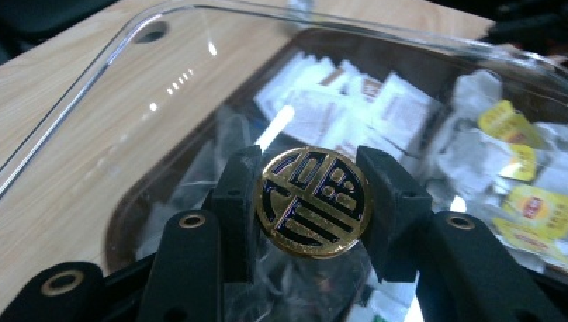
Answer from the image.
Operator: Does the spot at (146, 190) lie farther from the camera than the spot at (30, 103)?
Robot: No.
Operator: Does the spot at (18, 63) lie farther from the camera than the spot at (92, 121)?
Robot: Yes.
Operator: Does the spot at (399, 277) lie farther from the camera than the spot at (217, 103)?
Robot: No.
